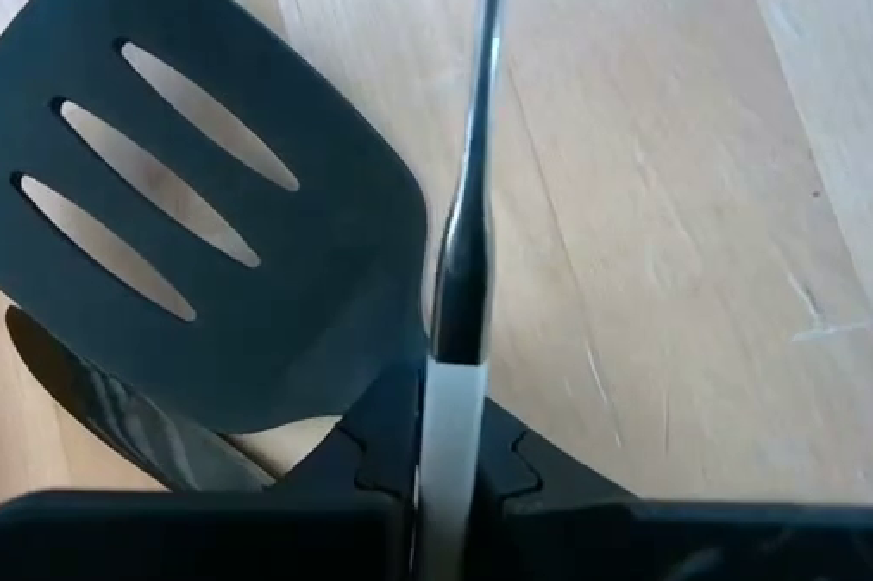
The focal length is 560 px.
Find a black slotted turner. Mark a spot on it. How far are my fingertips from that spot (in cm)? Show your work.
Where the fingertips would meet: at (410, 382), depth: about 11.0 cm
Black slotted turner: at (309, 321), depth: about 12.7 cm
Forward = object depth - fingertip depth = 12.7 - 11.0 = 1.7 cm
Right of the fingertips: about -2.1 cm
Down from the fingertips: about -1.1 cm
Straight-line distance = sqrt(forward^2 + right^2 + down^2) = sqrt(1.7^2 + (-2.1)^2 + (-1.1)^2) = 2.9 cm
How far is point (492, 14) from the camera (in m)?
0.119
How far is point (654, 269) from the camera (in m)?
0.110
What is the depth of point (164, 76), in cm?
14.1
